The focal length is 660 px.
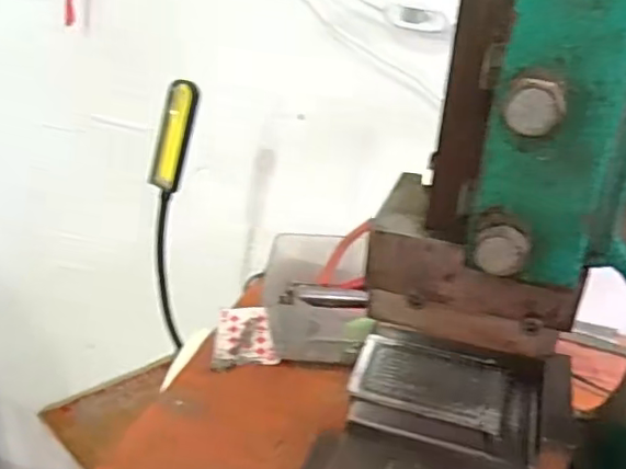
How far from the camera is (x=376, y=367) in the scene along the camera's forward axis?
0.399 meters

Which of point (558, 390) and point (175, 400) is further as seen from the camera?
point (175, 400)

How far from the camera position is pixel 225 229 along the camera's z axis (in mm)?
823

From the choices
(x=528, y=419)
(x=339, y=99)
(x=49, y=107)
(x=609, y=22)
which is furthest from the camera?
(x=49, y=107)

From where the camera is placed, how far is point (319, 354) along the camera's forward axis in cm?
57.8

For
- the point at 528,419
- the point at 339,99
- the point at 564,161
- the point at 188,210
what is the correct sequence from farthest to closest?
1. the point at 188,210
2. the point at 339,99
3. the point at 528,419
4. the point at 564,161

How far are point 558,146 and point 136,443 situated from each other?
0.386 metres

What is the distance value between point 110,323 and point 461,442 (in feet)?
2.733

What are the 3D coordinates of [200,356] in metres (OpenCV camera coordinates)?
(-0.100, 0.109, 0.584)

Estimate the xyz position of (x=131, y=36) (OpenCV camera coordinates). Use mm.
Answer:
(-203, -221, 731)

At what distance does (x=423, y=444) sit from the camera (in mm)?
359

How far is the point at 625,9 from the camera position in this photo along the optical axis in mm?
204

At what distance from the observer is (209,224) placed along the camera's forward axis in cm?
82.2

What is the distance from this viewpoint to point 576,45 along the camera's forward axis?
0.697ft

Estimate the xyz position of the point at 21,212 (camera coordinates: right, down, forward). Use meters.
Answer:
(-0.447, -0.034, 1.000)

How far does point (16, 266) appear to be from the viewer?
3.312ft

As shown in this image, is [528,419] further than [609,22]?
Yes

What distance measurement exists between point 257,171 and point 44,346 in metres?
0.570

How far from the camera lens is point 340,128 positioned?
0.679 metres

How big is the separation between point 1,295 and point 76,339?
13.6 centimetres

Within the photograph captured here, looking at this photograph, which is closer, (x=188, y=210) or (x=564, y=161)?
(x=564, y=161)

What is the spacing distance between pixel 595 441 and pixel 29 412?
949 millimetres

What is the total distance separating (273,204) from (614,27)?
54.3 centimetres
